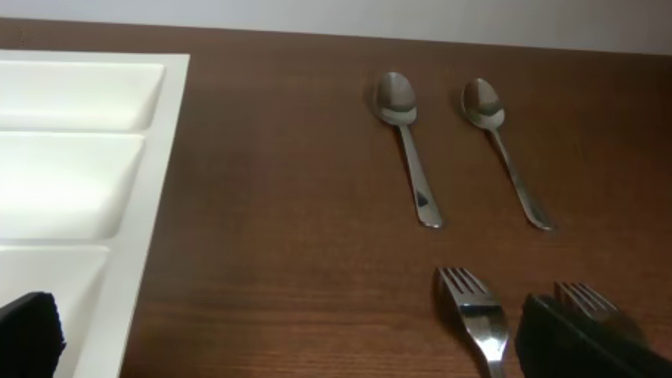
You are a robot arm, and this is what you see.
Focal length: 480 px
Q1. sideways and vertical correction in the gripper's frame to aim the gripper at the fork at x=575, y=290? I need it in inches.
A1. 7.3 inches right, then 5.6 inches down

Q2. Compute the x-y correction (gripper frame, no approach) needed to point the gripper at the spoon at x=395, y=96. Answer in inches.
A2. 4.1 inches right, then 3.1 inches down

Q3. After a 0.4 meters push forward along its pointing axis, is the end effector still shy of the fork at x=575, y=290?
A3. Nope

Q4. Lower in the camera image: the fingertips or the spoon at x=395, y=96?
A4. The fingertips

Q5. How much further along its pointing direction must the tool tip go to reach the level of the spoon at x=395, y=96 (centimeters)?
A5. 36.1 centimeters

